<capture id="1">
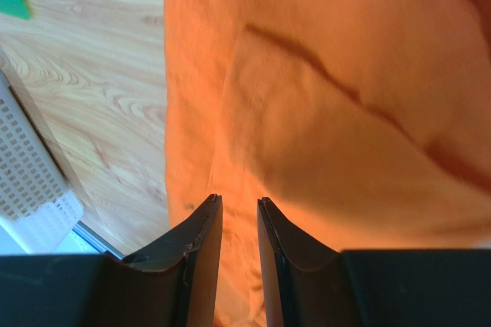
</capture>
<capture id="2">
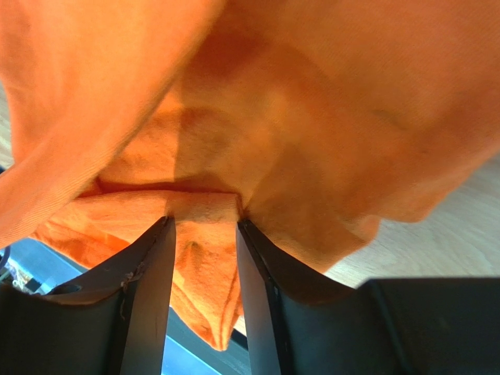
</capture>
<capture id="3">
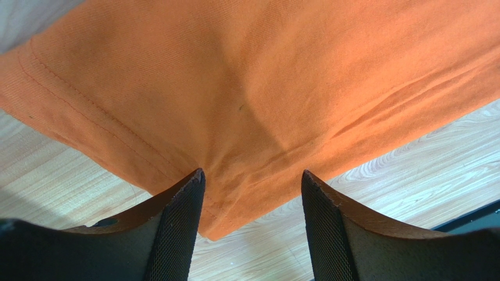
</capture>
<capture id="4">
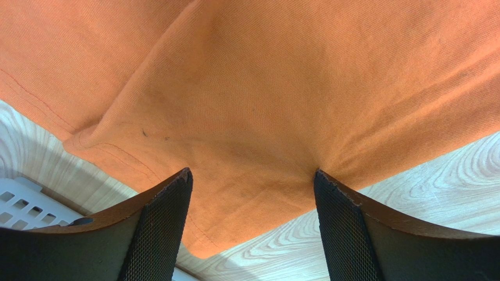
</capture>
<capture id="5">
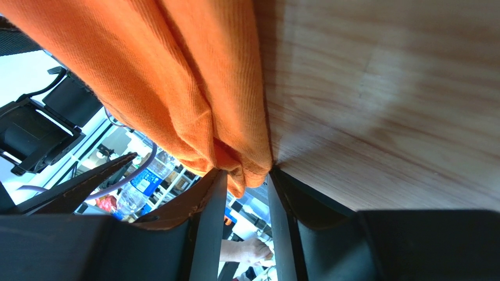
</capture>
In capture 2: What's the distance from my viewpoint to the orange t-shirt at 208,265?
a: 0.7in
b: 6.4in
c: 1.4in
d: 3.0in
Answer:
b
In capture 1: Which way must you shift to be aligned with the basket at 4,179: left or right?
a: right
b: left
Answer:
b
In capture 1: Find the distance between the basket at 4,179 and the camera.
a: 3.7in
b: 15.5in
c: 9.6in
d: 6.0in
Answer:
b
